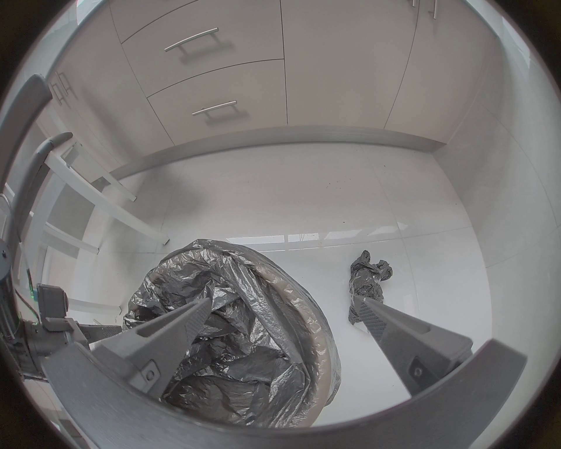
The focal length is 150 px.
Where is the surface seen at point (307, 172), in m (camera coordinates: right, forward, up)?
(0.096, 0.518, 0.185)

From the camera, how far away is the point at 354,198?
1.507 ft

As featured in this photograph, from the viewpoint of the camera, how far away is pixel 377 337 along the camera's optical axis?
2.54 inches

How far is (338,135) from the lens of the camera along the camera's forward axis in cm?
55.6

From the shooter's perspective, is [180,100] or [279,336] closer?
[279,336]

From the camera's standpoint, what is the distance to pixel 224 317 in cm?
14.6

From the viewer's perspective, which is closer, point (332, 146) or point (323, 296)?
point (323, 296)

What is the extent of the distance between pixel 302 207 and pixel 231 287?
0.348 metres

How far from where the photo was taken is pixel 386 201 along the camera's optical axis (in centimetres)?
44.8

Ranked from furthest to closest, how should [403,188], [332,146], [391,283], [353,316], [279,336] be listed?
[332,146]
[403,188]
[391,283]
[353,316]
[279,336]

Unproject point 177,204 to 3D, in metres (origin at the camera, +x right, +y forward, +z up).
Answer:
(-0.387, 0.498, 0.077)

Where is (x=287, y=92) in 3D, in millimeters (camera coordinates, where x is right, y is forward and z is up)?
(19, 370, 401)

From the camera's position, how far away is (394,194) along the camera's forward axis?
1.510 ft

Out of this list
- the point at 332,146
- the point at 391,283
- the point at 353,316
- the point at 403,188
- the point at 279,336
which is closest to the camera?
the point at 279,336

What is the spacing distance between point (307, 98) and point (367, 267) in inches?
20.32

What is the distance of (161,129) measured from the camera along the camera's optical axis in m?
0.418

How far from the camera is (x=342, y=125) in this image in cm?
47.4

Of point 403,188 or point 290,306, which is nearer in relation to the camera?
point 290,306

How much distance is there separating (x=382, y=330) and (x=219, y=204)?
509 mm

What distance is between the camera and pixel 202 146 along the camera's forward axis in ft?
1.874

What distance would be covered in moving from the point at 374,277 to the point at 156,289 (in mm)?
393

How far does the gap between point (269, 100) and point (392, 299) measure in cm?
67.8

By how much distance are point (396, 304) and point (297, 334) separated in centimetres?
37.8
